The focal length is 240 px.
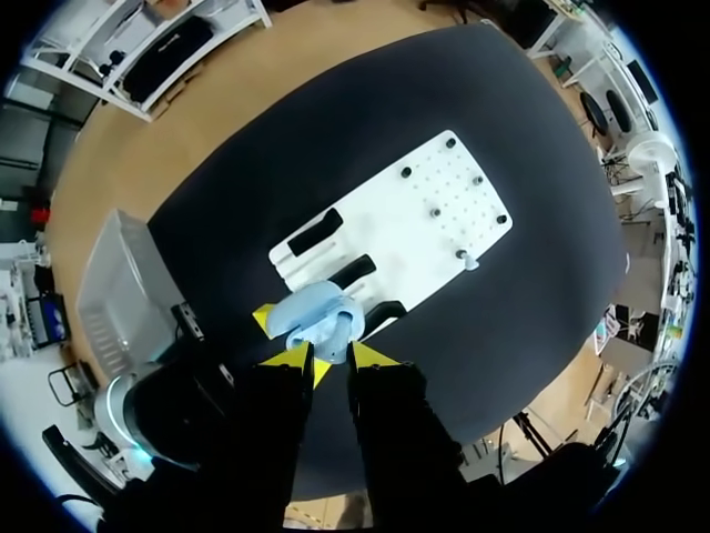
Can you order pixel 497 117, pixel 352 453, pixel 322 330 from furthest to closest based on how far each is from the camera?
1. pixel 352 453
2. pixel 497 117
3. pixel 322 330

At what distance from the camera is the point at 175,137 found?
43.48 inches

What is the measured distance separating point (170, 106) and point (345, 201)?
1.847 metres

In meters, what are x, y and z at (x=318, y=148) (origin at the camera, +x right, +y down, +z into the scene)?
(-0.028, -0.145, 0.282)

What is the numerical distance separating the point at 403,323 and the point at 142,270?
1.214 feet

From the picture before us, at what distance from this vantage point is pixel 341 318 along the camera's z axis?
0.388 ft

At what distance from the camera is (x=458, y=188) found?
26.3cm

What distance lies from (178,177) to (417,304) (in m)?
1.464

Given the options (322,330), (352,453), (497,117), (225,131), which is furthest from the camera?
(225,131)

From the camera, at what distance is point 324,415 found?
11.56 inches

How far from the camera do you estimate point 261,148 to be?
0.946 feet

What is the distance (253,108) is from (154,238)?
110.4 centimetres

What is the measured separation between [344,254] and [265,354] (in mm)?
177

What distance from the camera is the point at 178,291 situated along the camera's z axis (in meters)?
0.307

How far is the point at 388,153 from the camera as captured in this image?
27.4 cm

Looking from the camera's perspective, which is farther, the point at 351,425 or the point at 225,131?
the point at 225,131

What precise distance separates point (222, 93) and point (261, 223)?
1.413 m

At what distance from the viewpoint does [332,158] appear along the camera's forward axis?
0.921ft

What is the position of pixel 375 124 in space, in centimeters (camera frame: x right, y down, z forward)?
(4.7, -17.9, 27.4)

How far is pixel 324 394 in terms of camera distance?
29.2cm

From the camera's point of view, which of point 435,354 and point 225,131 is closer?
point 435,354

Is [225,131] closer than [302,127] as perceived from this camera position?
No

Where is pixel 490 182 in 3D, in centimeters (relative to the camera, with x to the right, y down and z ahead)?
(20.7, -10.6, 26.3)
